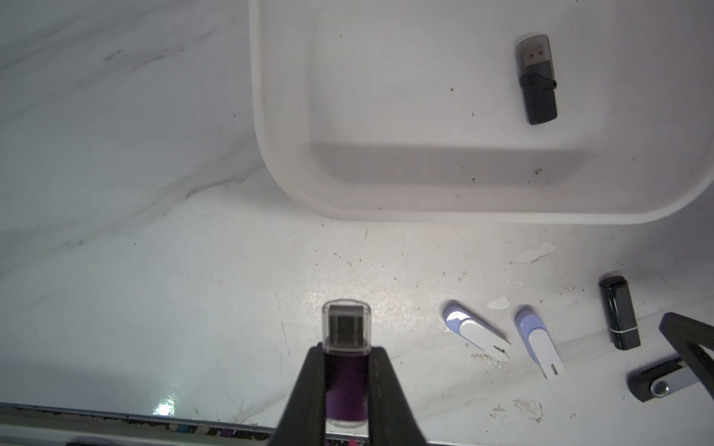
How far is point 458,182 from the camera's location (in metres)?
0.192

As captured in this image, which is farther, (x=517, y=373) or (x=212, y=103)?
(x=517, y=373)

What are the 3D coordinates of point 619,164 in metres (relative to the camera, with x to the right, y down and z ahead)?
(0.203, -0.040, 0.189)

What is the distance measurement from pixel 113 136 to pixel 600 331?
1.371ft

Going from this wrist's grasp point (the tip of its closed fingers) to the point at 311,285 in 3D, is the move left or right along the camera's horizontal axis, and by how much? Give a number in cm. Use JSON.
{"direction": "left", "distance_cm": 3.3}

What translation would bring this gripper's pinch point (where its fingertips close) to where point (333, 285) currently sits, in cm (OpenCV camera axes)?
(-1.5, 0.0, 11.1)

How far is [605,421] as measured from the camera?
21.9cm

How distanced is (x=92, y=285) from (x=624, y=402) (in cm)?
46.4

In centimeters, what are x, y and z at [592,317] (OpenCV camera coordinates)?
(19.9, 7.5, 20.7)

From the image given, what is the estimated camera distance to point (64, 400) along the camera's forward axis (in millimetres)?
223

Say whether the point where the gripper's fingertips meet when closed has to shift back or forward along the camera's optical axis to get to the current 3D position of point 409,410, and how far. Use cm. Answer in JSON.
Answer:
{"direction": "back", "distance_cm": 3.7}

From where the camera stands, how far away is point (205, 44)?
0.184 m

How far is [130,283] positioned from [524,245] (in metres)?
0.323

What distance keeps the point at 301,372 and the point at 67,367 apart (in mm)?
287

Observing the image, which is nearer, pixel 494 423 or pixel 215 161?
pixel 215 161

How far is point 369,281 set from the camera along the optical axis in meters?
0.205

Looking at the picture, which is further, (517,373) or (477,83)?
(517,373)

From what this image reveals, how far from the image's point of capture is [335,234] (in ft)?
0.657

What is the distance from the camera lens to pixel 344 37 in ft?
0.588

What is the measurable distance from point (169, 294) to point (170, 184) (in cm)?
8.6

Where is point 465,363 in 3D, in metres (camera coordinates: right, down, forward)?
(0.096, 0.114, 0.213)

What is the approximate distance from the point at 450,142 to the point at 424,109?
0.099ft

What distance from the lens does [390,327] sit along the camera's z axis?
0.688 feet

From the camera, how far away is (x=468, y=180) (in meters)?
0.192

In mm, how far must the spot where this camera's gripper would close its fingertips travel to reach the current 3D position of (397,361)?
140
